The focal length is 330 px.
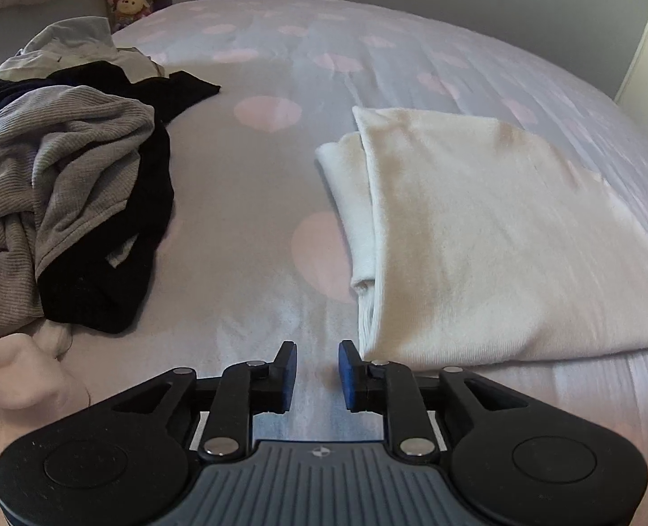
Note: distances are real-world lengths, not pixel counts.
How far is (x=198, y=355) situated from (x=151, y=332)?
0.034m

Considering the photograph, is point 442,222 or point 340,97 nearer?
point 442,222

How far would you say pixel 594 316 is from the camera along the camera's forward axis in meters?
0.197

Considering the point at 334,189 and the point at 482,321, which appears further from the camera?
the point at 334,189

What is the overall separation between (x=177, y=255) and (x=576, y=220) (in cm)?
37.9

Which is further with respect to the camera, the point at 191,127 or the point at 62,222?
the point at 191,127

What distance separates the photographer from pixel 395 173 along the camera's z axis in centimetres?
26.0

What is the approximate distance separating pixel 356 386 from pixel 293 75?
1.316 feet

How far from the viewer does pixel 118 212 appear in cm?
18.3

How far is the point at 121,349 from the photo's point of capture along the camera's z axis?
0.547 feet

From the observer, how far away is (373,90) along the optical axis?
0.380m

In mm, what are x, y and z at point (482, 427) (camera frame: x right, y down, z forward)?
(35, 36, 62)

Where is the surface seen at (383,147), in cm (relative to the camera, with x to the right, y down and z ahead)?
(5.3, -10.3, 28.2)

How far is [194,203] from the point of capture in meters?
0.239

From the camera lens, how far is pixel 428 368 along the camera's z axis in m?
0.178

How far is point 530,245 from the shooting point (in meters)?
0.235

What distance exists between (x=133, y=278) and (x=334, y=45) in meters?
0.503

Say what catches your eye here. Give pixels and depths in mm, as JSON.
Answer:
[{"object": "cream garment", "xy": [475, 239], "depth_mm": 228}]
